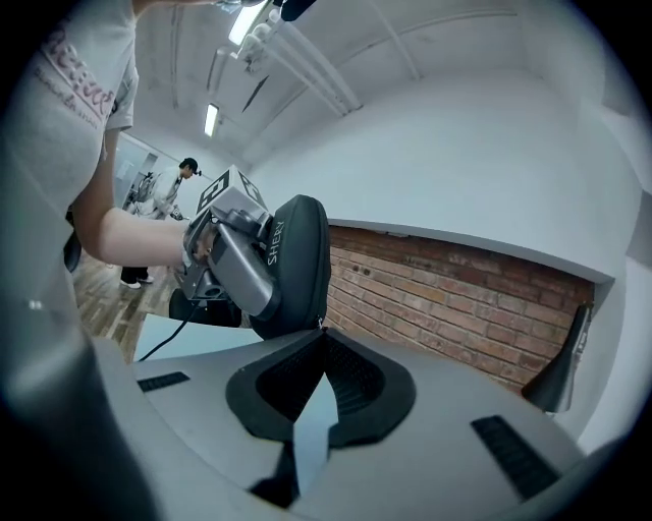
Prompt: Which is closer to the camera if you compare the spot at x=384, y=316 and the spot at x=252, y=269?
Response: spot at x=252, y=269

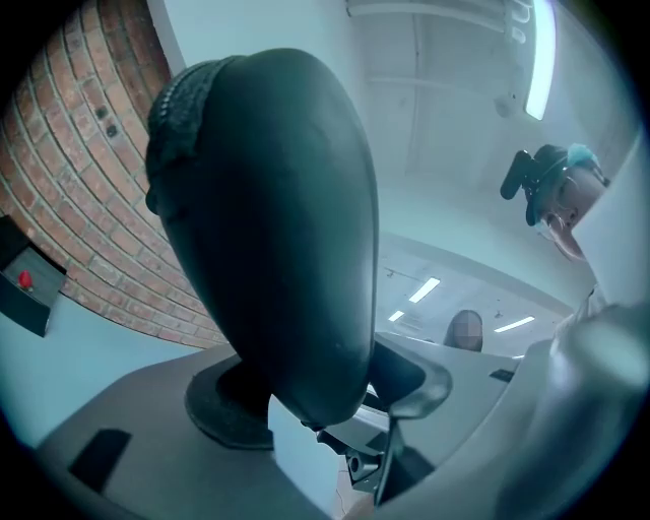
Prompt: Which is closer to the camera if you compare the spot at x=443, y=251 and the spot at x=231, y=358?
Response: spot at x=231, y=358

